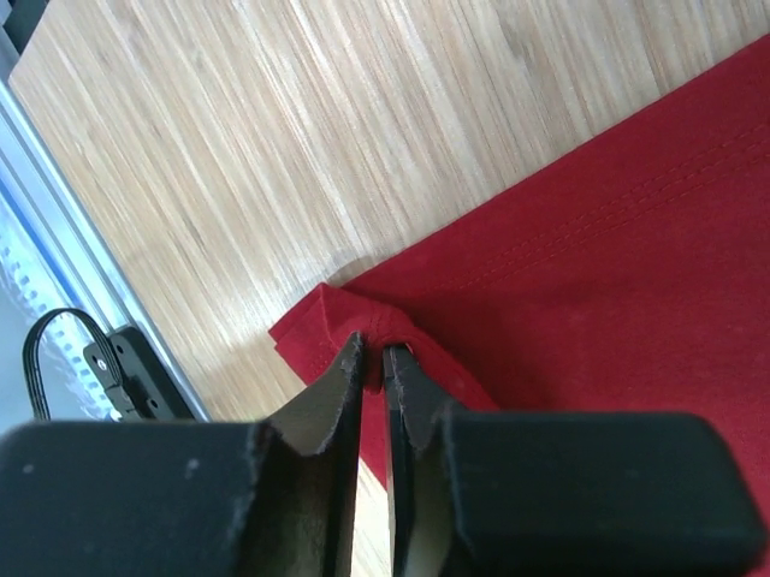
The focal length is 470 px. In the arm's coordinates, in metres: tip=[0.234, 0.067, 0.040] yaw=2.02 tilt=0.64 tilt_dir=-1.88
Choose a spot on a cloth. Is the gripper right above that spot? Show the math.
Cloth: at (605, 287)
Going straight down, the gripper lands at: (403, 321)
Gap right in the picture ≈ 0.061 m
Gap up in the picture ≈ 0.023 m
Picture right, in the arm's axes = (cos(yaw), sin(yaw)) = (cos(2.02), sin(2.02)) = (-0.434, 0.901)
Picture up, in the arm's axes = (-sin(yaw), cos(yaw)) = (-0.901, -0.434)
Move = gap right * picture right + gap up * picture up = 0.061 * (-0.434, 0.901) + 0.023 * (-0.901, -0.434) = (-0.047, 0.045) m
Target = tip + move = (0.234, 0.067) + (-0.047, 0.045) = (0.187, 0.112) m
Length of the move = sqrt((-0.047)^2 + 0.045^2) = 0.065 m
Lined up (within 0.02 m)? 0.065 >= 0.02, so no
